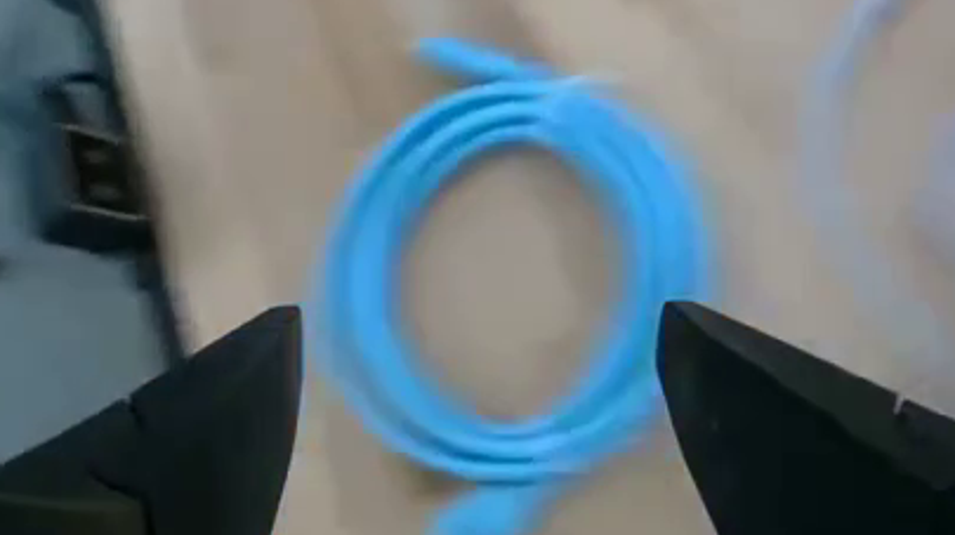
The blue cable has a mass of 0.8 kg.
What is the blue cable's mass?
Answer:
0.8 kg
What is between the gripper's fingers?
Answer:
A coiled blue cable
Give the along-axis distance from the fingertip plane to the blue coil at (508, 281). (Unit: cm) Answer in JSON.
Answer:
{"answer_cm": 14.6}
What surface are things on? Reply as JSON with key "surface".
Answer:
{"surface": "light wood-look tabletop"}
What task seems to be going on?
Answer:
Picking up a coiled cable
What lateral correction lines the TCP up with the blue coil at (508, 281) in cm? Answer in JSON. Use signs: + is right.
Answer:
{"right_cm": 2.5}
